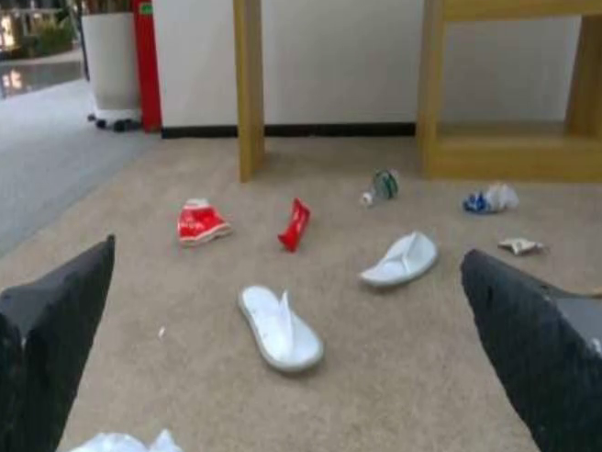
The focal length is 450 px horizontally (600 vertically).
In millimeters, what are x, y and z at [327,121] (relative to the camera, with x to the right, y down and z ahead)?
(118, -369, 2162)

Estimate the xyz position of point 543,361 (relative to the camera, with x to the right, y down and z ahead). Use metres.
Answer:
(0.052, 0.022, 0.100)

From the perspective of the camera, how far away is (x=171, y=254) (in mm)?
1135

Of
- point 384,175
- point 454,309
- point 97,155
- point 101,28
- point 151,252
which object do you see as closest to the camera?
point 454,309

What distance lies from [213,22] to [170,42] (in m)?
0.228

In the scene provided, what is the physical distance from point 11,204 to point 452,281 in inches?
57.72

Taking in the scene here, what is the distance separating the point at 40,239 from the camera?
4.032ft

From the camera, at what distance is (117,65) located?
2.349 m

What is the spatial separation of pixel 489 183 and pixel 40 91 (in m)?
4.152

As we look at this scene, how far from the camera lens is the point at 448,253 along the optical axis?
3.696 feet

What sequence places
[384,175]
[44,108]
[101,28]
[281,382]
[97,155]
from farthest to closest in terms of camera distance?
[44,108]
[101,28]
[97,155]
[384,175]
[281,382]

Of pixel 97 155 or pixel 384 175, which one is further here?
pixel 97 155

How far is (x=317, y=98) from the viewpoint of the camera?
84.43 inches

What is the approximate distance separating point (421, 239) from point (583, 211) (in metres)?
0.538

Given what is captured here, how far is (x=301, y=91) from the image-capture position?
214.5cm

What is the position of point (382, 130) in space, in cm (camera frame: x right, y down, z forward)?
(37.2, -32.9, 214.7)

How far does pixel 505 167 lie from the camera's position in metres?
1.548

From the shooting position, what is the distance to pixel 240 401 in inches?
27.13

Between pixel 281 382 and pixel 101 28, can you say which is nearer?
pixel 281 382

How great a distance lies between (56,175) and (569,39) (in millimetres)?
2187

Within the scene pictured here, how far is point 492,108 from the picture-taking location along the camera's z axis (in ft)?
6.806

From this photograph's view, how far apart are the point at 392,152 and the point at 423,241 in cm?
83.1

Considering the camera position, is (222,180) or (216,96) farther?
(216,96)
